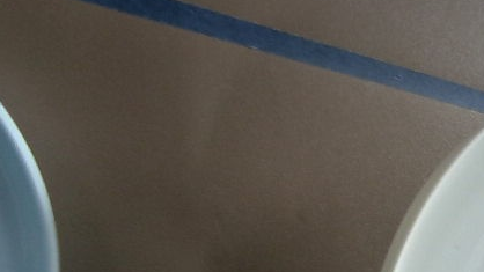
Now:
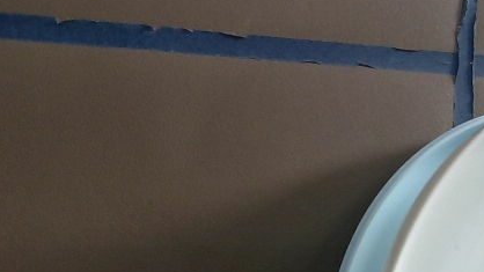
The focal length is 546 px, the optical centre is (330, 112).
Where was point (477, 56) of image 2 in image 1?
out of view
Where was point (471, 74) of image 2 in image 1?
out of view
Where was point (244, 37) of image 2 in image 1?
out of view
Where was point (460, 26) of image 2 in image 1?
out of view
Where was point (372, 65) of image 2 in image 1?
out of view
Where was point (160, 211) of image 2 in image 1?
out of view
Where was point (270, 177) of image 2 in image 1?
out of view
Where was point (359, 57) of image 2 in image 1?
out of view
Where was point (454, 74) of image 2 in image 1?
out of view
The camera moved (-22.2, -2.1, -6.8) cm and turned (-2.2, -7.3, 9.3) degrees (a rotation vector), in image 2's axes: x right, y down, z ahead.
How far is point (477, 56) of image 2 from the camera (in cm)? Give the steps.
Same point in image 1: out of view, so can't triangulate
Estimated depth ≈ 24.3 cm
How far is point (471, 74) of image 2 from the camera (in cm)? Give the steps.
Same point in image 1: out of view, so can't triangulate
Estimated depth ≈ 24.2 cm
